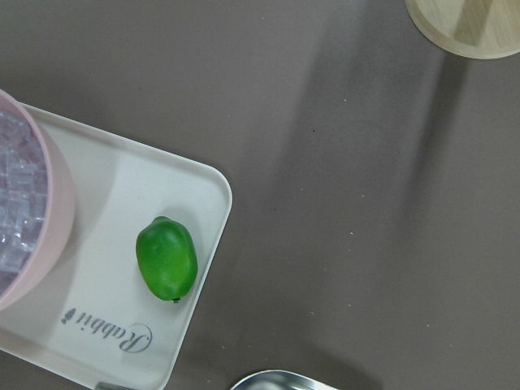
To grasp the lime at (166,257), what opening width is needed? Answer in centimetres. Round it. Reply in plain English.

A gripper closing on the lime at (166,257) needs an opening of about 5 centimetres.

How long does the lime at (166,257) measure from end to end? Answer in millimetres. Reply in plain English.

Lengthwise, the lime at (166,257) comes in at around 75 millimetres.

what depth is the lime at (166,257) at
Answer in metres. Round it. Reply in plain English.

The distance between the lens and the lime at (166,257) is 0.31 metres.

